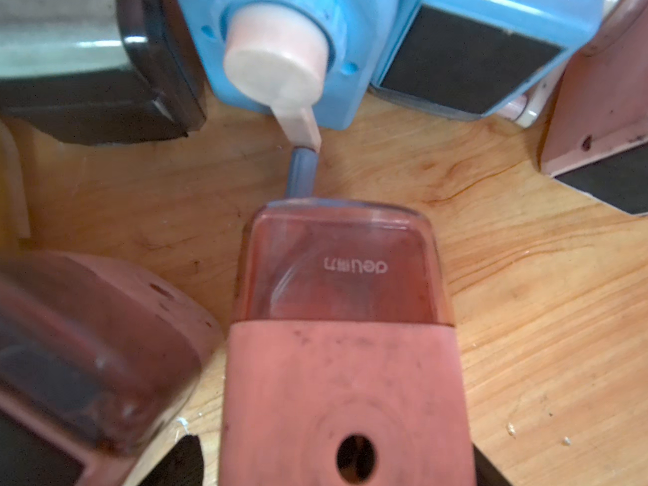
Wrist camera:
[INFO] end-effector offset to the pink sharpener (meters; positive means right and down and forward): +0.00, -0.04, -0.01
